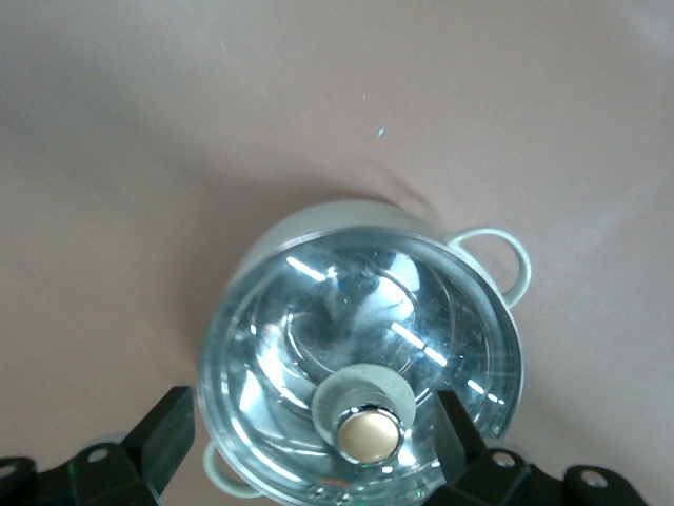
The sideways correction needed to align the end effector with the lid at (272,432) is 1.7 inches to the left.
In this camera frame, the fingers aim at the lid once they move down.
